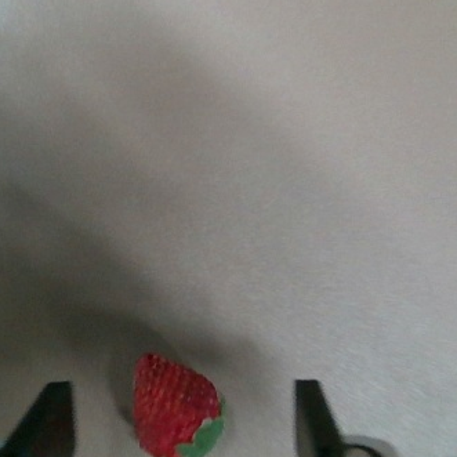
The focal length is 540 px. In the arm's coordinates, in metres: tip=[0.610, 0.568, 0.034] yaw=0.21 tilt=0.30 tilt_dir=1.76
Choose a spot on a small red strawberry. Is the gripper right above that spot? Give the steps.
Small red strawberry: pixel (176, 412)
Spot straight below the gripper: (186, 392)
Error right in the image ≈ -0.003 m
Error up in the image ≈ -0.006 m
Image right, in the arm's axes = (cos(yaw), sin(yaw)) = (cos(0.21), sin(0.21)) = (0.978, 0.208)
Image up, in the arm's axes = (-sin(yaw), cos(yaw)) = (-0.208, 0.978)
Move = error right × image right + error up × image up = -0.003 × (0.978, 0.208) + (-0.006) × (-0.208, 0.978) = (-0.002, -0.006) m
Target = tip + move = (0.610, 0.568) + (-0.002, -0.006) = (0.608, 0.562) m
Length of the move = √((-0.002)² + (-0.006)²) = 0.006 m
Lined up (within 0.02 m)? 0.006 < 0.02, so yes
